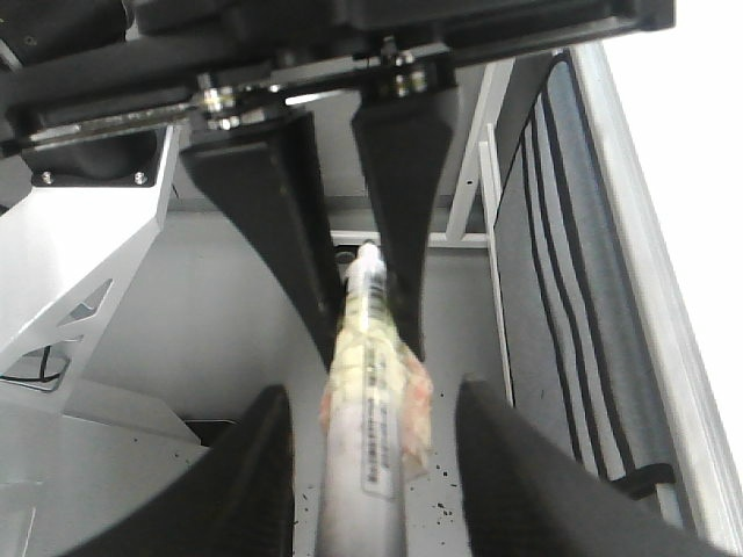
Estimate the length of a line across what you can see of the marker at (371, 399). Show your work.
Physical size ≈ 1.6 cm
Edge pixels: (324, 399), (403, 400)
Size in the image = √((403 − 324)² + (400 − 399)²) = 79 px
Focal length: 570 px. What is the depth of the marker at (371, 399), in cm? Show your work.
Depth = focal length × physical size / size in the image = 570 × 1.6 / 79 = 11.5 cm
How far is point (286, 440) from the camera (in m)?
0.10
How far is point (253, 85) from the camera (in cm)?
12.2
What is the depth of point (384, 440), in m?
0.10
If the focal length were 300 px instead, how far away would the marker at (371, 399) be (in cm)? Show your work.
Depth = focal length × physical size / size in the image = 300 × 1.6 / 79 = 6.1 cm
